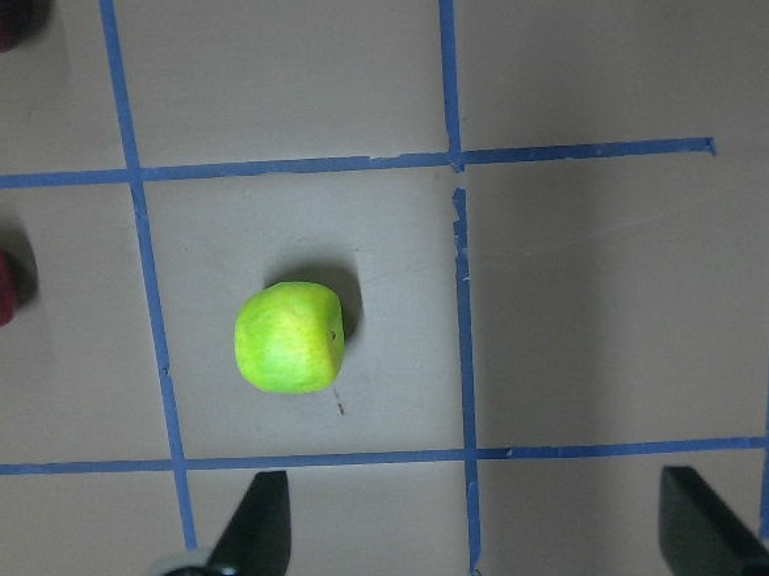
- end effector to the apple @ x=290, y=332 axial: 0.236 meters
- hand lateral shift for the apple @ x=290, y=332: left by 0.101 meters
